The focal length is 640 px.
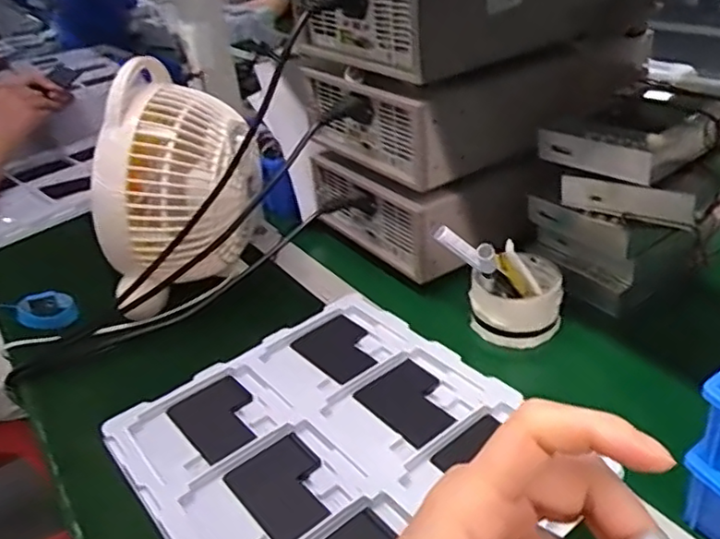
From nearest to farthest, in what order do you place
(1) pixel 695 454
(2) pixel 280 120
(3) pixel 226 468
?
(1) pixel 695 454 < (3) pixel 226 468 < (2) pixel 280 120

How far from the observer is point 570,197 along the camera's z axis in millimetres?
619

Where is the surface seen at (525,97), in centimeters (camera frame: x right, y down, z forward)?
(16.7, -17.4, 64.5)

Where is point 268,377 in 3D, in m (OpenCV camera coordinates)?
(-0.088, 0.104, 0.610)

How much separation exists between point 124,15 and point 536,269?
1.475m

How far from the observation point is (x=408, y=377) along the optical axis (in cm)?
59.1

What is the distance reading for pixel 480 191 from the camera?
66.1 cm

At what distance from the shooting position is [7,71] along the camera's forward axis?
1.628m

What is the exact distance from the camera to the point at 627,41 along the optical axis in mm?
699

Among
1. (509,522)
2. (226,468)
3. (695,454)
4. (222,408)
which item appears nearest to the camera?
(509,522)

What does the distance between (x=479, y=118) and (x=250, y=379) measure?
1.098 ft

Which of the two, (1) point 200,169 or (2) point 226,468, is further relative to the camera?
(1) point 200,169

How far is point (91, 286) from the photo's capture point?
96.3cm

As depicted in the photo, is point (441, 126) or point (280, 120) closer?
point (441, 126)

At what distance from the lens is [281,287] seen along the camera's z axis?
684 mm

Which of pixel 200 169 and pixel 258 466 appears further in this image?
pixel 200 169

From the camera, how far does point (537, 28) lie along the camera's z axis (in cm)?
61.0

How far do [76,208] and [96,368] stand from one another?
0.412 metres

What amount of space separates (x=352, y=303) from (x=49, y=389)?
0.307 m

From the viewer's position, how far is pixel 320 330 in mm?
642

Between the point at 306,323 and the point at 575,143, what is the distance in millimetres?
315

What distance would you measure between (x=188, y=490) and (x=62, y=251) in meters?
0.569

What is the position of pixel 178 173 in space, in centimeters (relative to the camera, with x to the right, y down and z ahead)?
(-17.1, -9.1, 60.1)
